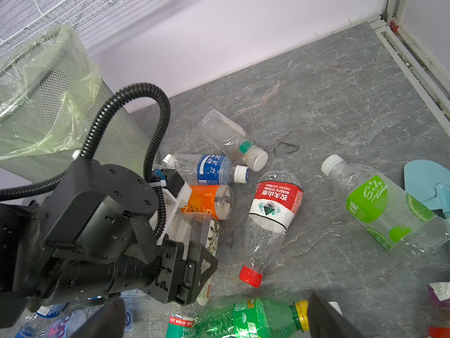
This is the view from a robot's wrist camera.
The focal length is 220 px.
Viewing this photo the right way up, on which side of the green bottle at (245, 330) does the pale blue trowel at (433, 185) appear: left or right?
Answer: right
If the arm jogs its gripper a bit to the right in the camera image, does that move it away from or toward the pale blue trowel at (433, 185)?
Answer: toward
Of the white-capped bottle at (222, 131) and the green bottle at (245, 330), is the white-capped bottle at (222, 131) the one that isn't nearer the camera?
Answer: yes
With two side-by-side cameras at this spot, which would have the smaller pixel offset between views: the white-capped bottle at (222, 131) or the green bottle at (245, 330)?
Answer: the white-capped bottle
